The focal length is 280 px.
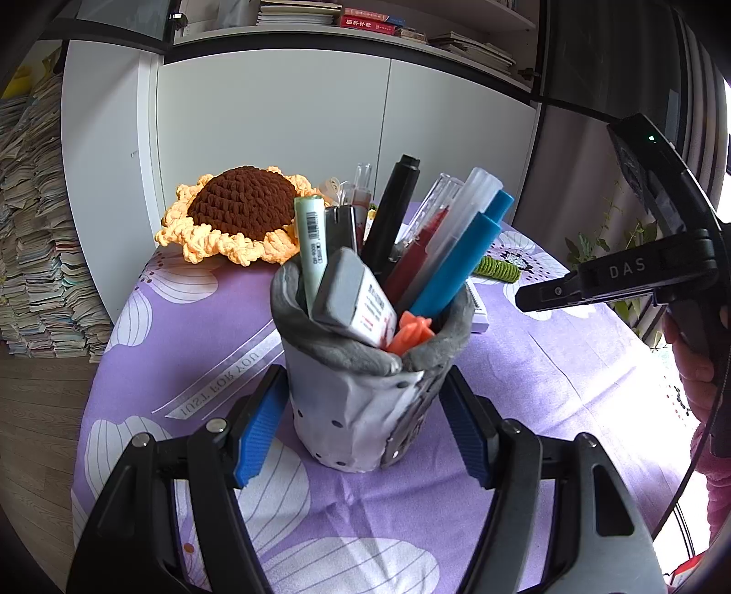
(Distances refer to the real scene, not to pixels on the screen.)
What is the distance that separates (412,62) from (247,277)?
61.8cm

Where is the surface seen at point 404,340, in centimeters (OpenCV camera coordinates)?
(1.1, 1.2, 8.2)

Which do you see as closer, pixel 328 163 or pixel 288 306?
pixel 288 306

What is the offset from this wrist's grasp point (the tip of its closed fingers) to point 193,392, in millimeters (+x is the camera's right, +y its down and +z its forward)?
(-110, 26, 17)

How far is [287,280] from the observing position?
0.09 meters

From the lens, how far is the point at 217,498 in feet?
0.15

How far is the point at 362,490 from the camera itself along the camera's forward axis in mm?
118

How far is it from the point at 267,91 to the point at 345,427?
0.61 m

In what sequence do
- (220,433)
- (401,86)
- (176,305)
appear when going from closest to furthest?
(220,433) < (176,305) < (401,86)

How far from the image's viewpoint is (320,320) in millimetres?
68

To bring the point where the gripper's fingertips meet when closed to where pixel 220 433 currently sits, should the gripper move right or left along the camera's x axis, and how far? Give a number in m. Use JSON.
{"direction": "left", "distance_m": 0.044}

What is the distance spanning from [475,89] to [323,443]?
0.81 metres

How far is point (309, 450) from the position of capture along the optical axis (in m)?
0.13

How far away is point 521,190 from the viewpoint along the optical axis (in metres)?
0.80

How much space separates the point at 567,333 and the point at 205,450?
1.018 feet

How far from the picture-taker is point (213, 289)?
23.3 centimetres

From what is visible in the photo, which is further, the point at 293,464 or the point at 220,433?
the point at 293,464

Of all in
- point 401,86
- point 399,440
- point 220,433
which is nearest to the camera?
point 220,433

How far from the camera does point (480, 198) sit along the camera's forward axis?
8.6 centimetres

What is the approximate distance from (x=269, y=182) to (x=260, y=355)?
0.610ft

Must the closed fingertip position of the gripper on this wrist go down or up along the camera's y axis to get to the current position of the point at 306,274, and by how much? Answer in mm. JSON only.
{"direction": "up", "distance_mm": 43}

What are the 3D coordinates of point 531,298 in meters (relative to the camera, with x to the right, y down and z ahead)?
(0.108, 0.000, 0.162)

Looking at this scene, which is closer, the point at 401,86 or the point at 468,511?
the point at 468,511

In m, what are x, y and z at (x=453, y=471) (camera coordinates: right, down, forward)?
(0.048, 0.096, 0.129)

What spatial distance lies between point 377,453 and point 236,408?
0.206ft

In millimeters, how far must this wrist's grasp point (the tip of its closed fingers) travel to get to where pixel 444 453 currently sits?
70

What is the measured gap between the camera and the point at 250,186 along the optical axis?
24.8cm
